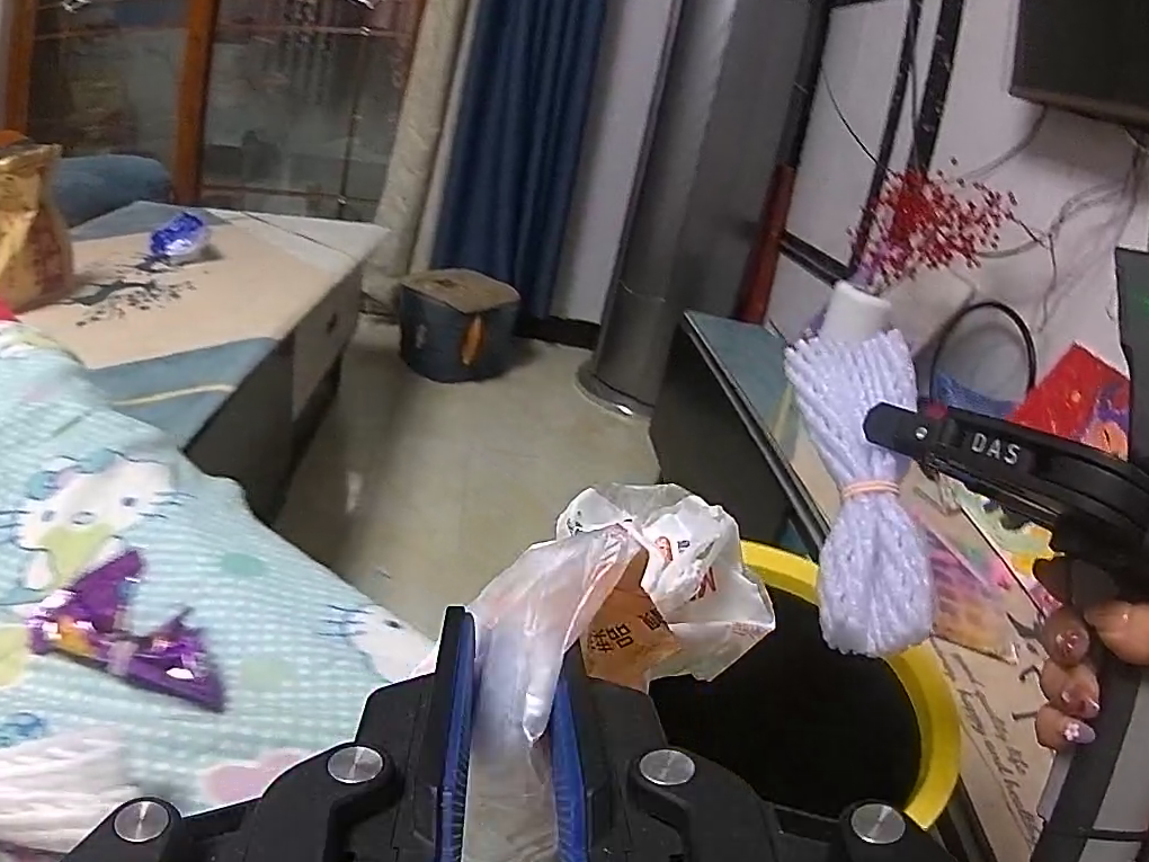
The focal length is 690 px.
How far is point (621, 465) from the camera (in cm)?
166.5
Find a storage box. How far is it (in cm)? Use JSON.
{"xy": [457, 323], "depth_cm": 179.6}
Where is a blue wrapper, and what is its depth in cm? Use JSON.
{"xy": [180, 237], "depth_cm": 111.5}
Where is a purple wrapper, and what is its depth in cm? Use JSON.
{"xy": [128, 646], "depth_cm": 21.6}
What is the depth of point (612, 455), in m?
1.70
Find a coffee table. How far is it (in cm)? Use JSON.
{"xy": [246, 283], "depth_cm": 109.6}
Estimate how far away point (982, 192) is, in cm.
79.4
